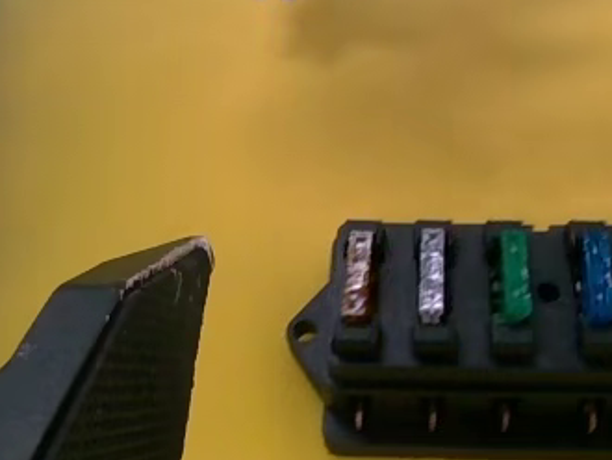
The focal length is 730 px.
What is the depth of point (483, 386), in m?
0.143
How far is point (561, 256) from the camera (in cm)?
15.3
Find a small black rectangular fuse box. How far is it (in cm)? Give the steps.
Location: (568, 342)
Edge pixels: (523, 458), (526, 226)
Apparent span = √((526 − 523)² + (458 − 226)²) = 232 px
True span ≈ 4.9 cm
Depth = focal length × true span ÷ apparent span = 730 × 4.9 ÷ 232 = 15.4 cm
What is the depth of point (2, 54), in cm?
25.2
